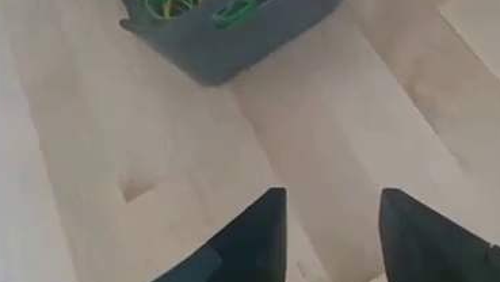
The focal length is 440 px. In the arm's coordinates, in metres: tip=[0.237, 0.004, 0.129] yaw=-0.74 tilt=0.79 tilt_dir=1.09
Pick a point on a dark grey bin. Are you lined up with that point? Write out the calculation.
Dark grey bin: pixel (232, 48)
Spot straight below the gripper: (373, 276)
Error right in the image ≈ -0.071 m
Error up in the image ≈ 0.131 m
Image right, in the arm's axes = (cos(yaw), sin(yaw)) = (cos(-0.74), sin(-0.74)) = (0.738, -0.674)
Image up, in the arm's axes = (-sin(yaw), cos(yaw)) = (0.674, 0.738)
Move = error right · image right + error up · image up = -0.071 · (0.738, -0.674) + 0.131 · (0.674, 0.738) = (0.036, 0.145) m
Target = tip + move = (0.237, 0.004) + (0.036, 0.145) = (0.273, 0.149) m
Distance to move = √(0.036² + 0.145²) = 0.149 m
Lined up (within 0.02 m)? 0.149 ≥ 0.02, so no
